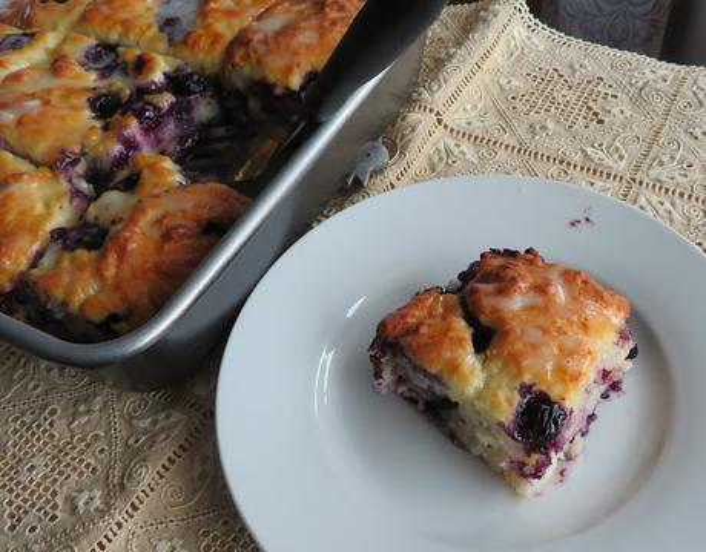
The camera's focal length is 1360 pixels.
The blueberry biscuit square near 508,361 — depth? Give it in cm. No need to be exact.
43
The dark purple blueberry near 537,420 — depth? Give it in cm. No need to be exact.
42
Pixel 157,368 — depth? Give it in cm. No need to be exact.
46
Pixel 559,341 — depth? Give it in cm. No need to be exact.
43
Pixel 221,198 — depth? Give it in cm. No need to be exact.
49
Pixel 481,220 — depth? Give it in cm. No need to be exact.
50
